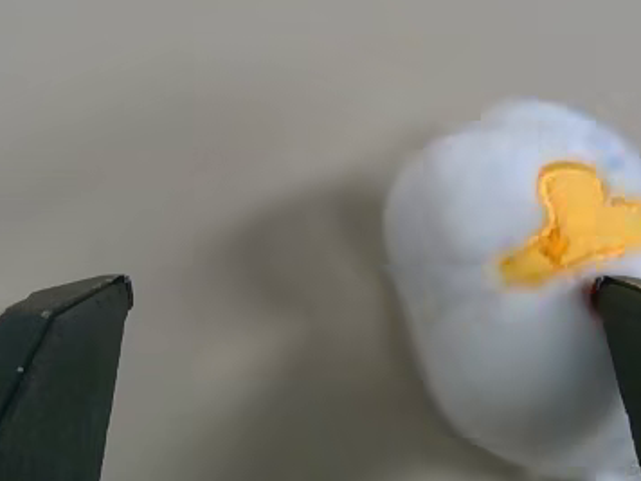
* **front-most of the fluffy white charm at pixel (526,281), the surface at (47,353):** the surface at (47,353)
* **larger camera distance the surface at (587,386) or the surface at (40,312):** the surface at (587,386)
* **measured depth of the surface at (533,368):** 10.3 centimetres
* **the surface at (225,373) depth (from camera):** 12.1 centimetres
